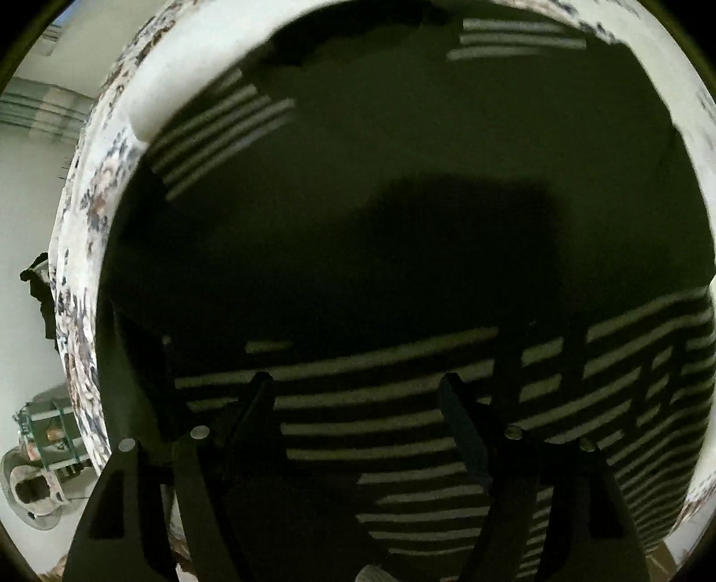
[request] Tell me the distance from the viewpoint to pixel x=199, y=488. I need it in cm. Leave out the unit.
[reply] 4.6
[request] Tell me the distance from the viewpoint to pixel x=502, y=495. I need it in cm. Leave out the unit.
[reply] 5.0
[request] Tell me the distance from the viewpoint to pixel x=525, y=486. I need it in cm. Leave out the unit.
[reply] 5.0
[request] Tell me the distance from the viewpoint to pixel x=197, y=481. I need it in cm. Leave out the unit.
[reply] 4.8
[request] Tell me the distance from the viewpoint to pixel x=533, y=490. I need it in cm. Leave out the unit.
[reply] 4.8
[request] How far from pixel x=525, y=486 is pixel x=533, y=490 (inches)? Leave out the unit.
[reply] 0.1
